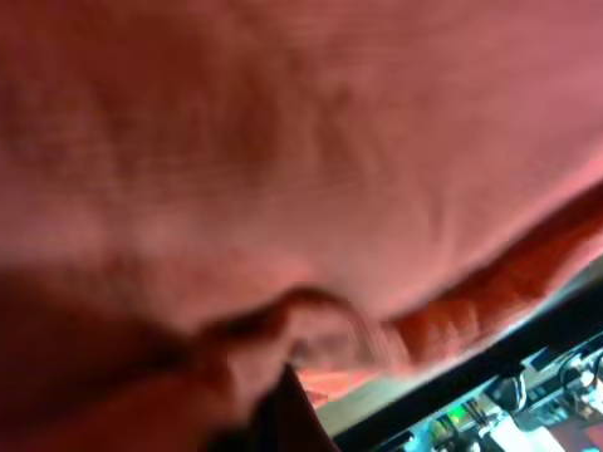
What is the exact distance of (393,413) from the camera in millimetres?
317

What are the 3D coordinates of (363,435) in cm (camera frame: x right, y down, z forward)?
(4.6, 15.9, 31.2)

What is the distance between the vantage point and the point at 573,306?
34.3 centimetres

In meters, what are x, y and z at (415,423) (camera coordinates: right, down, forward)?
(0.087, 0.153, 0.322)

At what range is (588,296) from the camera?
0.344 meters

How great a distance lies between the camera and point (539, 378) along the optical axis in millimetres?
345

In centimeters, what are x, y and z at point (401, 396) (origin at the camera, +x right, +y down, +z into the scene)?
(7.4, 12.8, 31.2)

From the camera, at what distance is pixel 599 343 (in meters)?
0.344

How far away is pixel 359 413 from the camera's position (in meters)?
0.296

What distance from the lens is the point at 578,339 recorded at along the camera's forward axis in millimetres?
335

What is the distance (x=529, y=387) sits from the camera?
346 mm

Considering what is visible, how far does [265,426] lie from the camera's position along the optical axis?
0.064 meters
